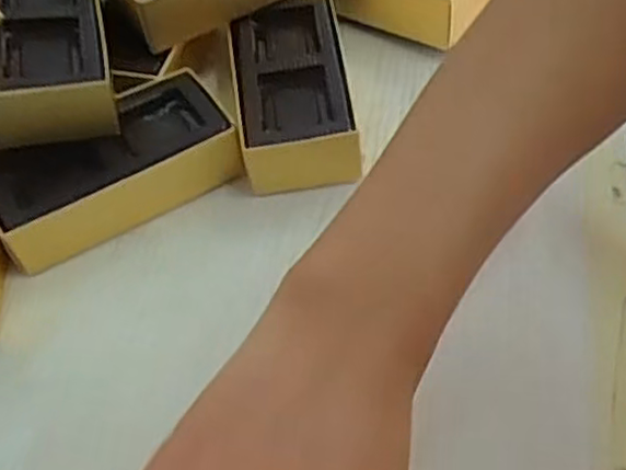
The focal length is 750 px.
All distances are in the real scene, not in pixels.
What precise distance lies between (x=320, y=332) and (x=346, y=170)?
0.170m

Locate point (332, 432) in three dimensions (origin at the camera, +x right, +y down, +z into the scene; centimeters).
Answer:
(0.5, 4.9, 18.3)

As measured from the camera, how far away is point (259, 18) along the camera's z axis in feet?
1.340

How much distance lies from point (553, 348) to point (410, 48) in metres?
0.202

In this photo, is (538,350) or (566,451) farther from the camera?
(538,350)

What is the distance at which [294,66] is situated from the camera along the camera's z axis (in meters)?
0.380

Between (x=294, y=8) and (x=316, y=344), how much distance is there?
0.257 metres

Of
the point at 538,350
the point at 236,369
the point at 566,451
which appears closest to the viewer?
the point at 236,369

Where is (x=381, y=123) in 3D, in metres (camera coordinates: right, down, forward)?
(0.037, -0.059, 0.403)

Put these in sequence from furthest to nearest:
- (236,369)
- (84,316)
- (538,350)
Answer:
(84,316) → (538,350) → (236,369)

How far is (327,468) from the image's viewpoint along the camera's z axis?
176 millimetres

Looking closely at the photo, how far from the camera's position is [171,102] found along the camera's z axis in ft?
1.234

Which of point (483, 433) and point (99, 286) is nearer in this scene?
point (483, 433)

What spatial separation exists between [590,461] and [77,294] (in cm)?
23.2

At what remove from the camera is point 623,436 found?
0.277 m

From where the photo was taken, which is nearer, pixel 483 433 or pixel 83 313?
pixel 483 433

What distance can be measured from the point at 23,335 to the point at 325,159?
157 millimetres

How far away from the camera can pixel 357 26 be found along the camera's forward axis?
445 millimetres

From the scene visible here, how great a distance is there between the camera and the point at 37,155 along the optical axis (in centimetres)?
35.7

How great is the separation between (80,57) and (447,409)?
0.759 feet

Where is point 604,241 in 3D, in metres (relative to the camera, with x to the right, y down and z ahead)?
(0.135, 0.003, 0.341)

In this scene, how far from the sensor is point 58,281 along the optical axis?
1.146 ft

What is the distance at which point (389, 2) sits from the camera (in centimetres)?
42.1
